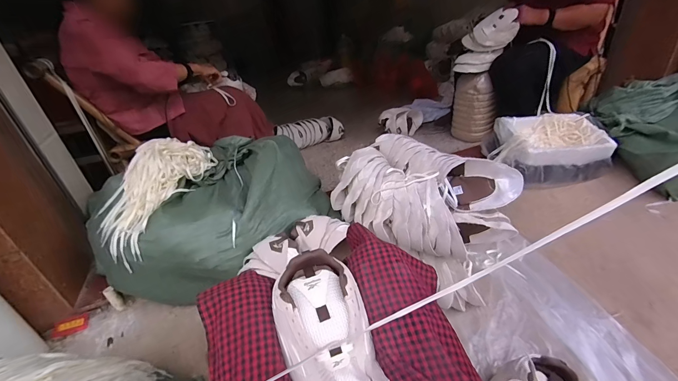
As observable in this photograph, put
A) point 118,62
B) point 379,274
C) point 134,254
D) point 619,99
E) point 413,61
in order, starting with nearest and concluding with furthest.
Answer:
point 379,274 → point 134,254 → point 118,62 → point 619,99 → point 413,61

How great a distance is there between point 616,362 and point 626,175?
32.06 inches

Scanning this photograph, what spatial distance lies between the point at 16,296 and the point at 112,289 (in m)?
0.210

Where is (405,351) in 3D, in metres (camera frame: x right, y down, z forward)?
(0.087, 0.209, 0.402)

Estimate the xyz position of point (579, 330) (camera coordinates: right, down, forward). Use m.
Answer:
(0.577, 0.336, 0.741)

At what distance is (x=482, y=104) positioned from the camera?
1388 mm

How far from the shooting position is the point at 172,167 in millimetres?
901

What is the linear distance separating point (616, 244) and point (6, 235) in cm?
170.1

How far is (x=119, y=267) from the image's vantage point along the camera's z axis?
0.812 meters

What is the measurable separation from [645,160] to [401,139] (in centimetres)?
89.9

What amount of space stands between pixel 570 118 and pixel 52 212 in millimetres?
1857

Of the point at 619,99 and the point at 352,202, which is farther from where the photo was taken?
the point at 619,99

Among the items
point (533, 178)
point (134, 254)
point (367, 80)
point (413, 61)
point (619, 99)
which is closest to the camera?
point (134, 254)

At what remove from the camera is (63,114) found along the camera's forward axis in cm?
112.5

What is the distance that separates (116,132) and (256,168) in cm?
70.9

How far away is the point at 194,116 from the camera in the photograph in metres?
1.236

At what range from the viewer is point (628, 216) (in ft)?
3.397

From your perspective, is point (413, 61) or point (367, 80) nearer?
point (413, 61)

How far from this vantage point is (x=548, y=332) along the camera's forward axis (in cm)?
75.6

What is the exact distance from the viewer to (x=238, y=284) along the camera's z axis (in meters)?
0.466

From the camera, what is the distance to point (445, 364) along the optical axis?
378 millimetres

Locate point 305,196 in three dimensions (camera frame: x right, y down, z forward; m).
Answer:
(-0.105, 0.018, 0.965)

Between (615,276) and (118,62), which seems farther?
(118,62)
